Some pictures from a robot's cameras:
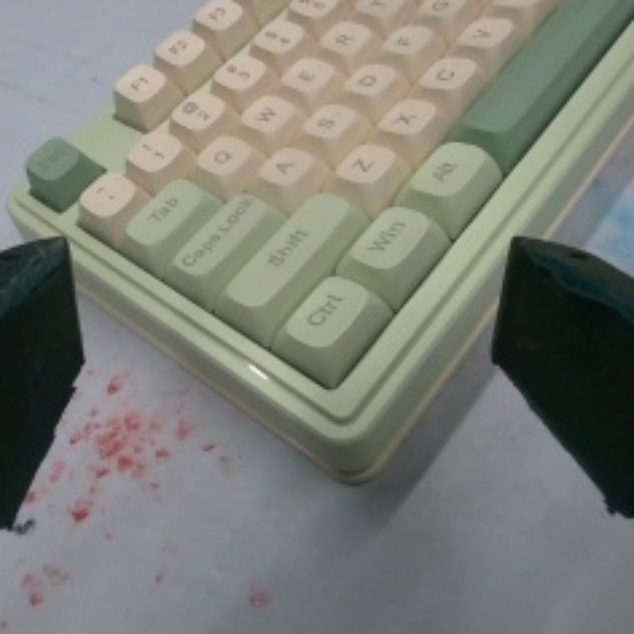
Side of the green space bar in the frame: right.
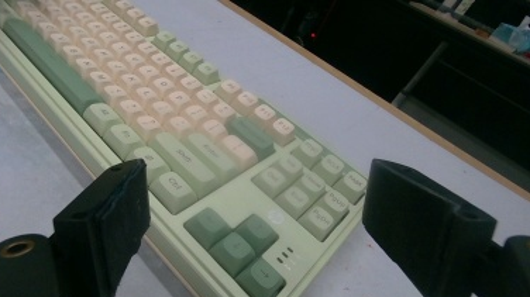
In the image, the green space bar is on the left.
